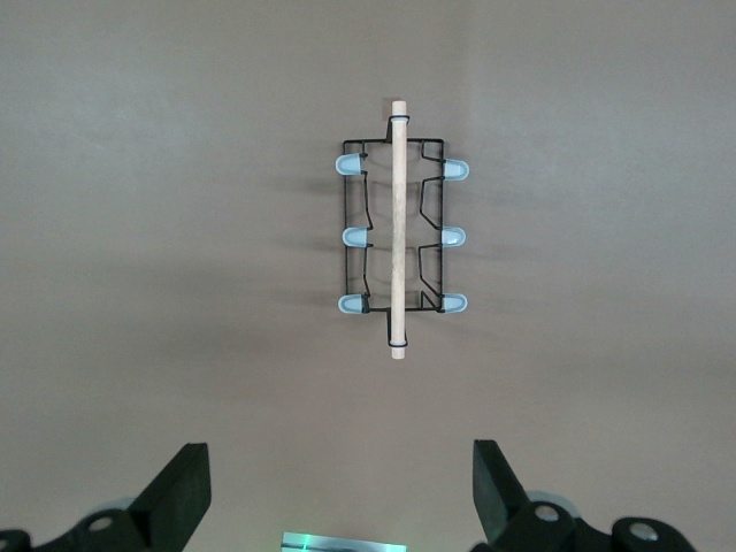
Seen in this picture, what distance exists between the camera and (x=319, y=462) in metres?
0.669

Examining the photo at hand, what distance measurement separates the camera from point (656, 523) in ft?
0.315

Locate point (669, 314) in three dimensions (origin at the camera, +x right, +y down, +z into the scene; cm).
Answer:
(41.7, 4.7, 61.8)

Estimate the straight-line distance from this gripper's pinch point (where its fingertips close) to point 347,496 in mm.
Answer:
579

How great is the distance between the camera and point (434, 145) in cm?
58.5

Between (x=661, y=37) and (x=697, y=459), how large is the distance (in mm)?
591

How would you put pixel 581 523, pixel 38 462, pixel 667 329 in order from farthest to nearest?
1. pixel 38 462
2. pixel 667 329
3. pixel 581 523

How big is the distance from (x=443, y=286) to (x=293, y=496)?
1.293ft

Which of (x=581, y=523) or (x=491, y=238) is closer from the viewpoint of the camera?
(x=581, y=523)

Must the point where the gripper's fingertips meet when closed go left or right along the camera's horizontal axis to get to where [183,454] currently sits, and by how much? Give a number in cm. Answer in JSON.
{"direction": "left", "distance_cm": 6.0}

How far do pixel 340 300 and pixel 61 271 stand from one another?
0.402 meters

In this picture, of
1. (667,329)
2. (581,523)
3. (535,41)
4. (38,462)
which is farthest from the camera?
(38,462)

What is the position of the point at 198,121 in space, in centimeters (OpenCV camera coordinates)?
(-22.9, -21.1, 58.6)

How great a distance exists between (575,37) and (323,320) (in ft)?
1.616

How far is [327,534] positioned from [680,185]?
716 millimetres

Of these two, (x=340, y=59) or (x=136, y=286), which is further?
(x=136, y=286)

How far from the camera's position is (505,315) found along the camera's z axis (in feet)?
2.044

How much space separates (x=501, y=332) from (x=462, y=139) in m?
0.270

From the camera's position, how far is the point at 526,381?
639mm

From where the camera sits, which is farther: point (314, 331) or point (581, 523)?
point (314, 331)

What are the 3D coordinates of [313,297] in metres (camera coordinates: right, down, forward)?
(-0.081, 0.023, 0.625)

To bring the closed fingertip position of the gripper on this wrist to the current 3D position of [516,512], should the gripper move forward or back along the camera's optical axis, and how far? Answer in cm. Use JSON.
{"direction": "back", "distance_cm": 5.3}

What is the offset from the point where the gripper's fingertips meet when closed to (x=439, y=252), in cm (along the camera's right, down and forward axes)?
(10.3, -10.1, 44.5)

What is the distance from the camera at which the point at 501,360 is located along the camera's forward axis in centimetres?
63.5

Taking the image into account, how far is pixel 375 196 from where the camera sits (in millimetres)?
598

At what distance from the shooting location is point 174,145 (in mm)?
592

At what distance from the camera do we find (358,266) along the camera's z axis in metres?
0.615
